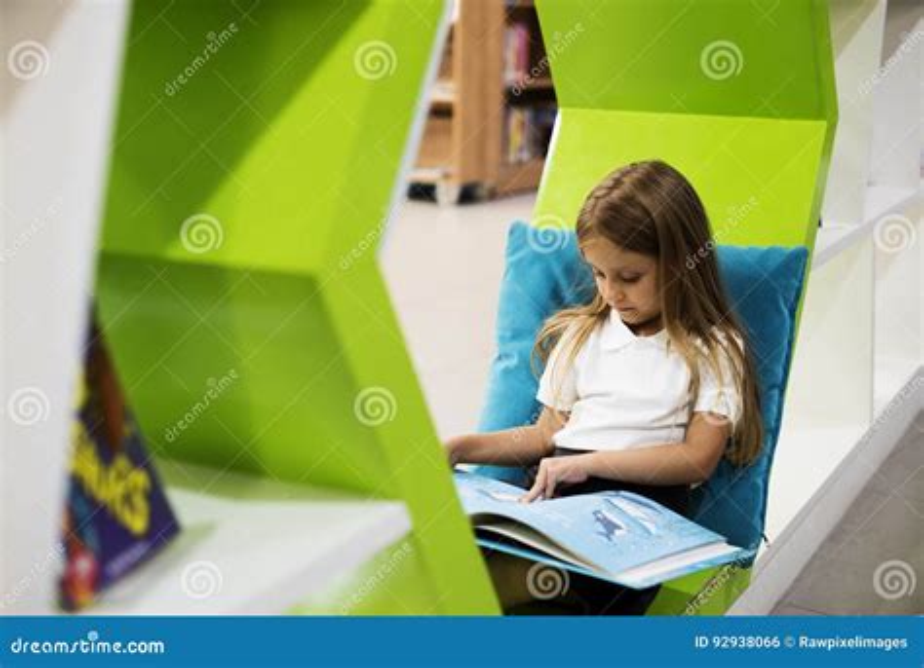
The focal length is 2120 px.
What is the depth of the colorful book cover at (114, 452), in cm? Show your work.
Edges: (92, 321), (75, 610)
Physical size ≈ 22.3 cm
Apparent size = sqrt((92 - 75)^2 + (610 - 321)^2) = 289 px
Distance = focal length * physical size / apparent size = 2120 * 22.3 / 289 = 163.6 cm
